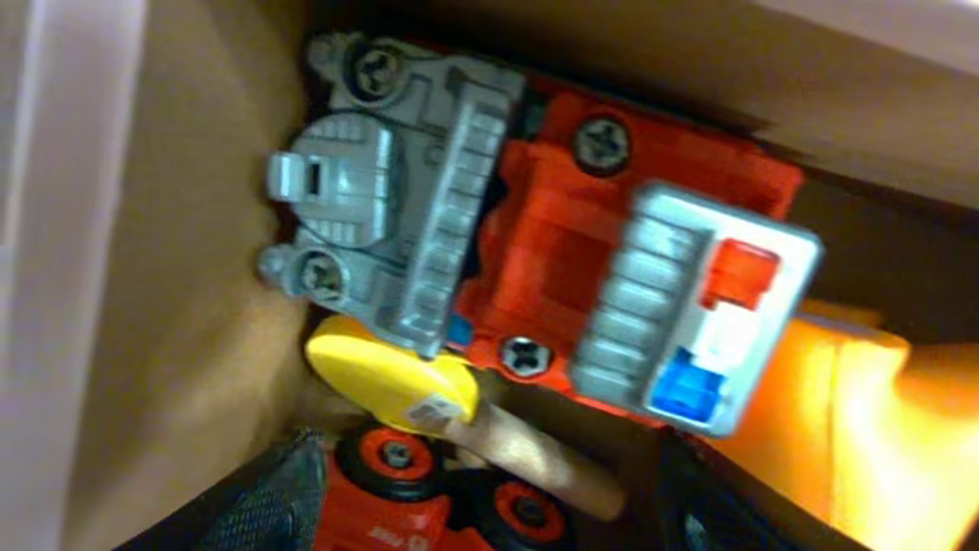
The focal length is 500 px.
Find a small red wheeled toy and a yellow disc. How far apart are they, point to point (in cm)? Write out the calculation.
Small red wheeled toy: pixel (406, 482), depth ≈ 13.9 cm
Yellow disc: pixel (390, 384), depth ≈ 13.5 cm
Difference in the image plane ≈ 2.8 cm
Depth difference = 13.9 − 13.5 = 0.4 cm
Straight-line distance = √(difference in the image plane² + depth difference²) = √(2.8² + 0.4²) = 2.8 cm
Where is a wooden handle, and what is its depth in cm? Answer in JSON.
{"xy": [536, 466], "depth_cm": 14.6}
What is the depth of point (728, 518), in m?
0.066
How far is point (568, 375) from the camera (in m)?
0.071
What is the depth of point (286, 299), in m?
0.124
